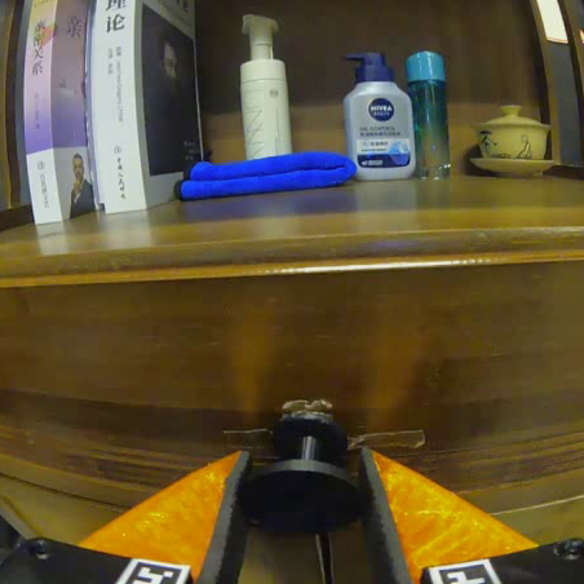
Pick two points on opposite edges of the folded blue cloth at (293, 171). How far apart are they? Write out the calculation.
Actual span ≈ 13.1 cm
Edge pixels: (183, 182), (354, 166)
Apparent span = √((354 - 183)² + (182 - 166)²) = 172 px
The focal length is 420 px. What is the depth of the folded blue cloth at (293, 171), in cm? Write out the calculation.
Distance from the camera = focal length · actual span / apparent span = 420 · 13.1 / 172 = 32.0 cm
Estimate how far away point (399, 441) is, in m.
0.144
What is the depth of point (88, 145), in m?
0.288
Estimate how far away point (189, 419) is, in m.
0.148
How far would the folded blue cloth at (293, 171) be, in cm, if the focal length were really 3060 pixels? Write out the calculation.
Distance from the camera = focal length · actual span / apparent span = 3060 · 13.1 / 172 = 233.1 cm
